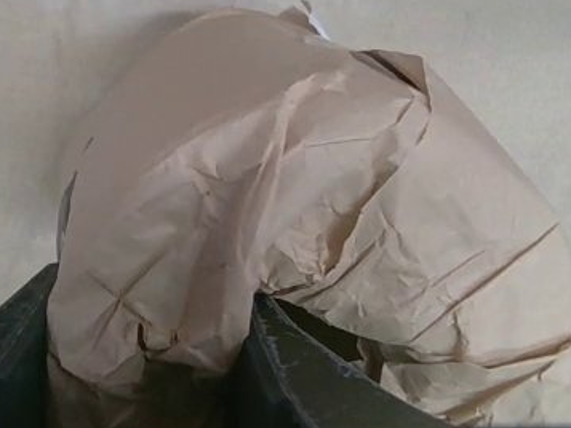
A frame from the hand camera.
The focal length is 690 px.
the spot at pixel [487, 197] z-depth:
12.4 centimeters
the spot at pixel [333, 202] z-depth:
11.2 centimeters
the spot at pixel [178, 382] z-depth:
10.7 centimeters
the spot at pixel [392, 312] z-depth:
12.0 centimeters
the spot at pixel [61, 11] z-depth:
22.2 centimeters
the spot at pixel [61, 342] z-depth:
11.1 centimeters
